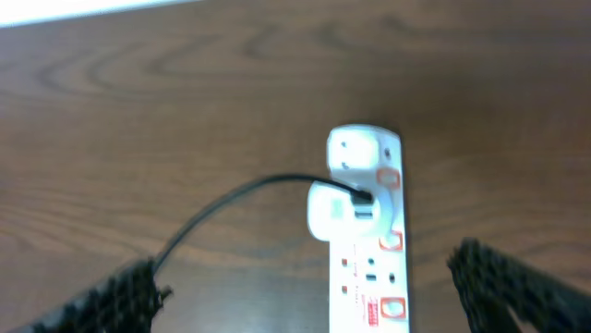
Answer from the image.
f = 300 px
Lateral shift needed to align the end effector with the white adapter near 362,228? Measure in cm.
5.4cm to the right.
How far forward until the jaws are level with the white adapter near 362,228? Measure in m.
Roughly 0.123m.
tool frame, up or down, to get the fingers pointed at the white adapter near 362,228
Down.
